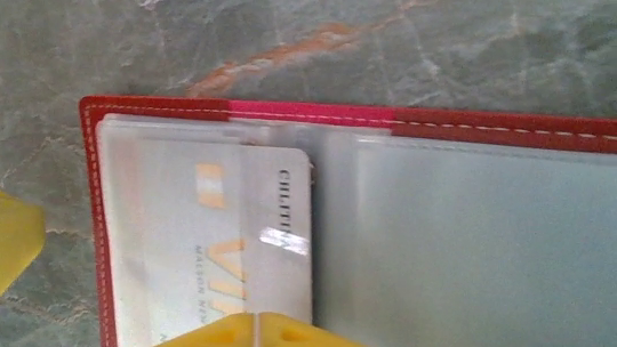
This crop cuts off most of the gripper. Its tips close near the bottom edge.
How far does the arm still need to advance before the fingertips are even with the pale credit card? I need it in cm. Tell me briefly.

The pale credit card: 2.9 cm.

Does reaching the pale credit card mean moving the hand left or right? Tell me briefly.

Should be left.

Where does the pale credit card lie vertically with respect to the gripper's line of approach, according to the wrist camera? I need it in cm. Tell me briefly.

Moving 0.4 cm up aligns it.

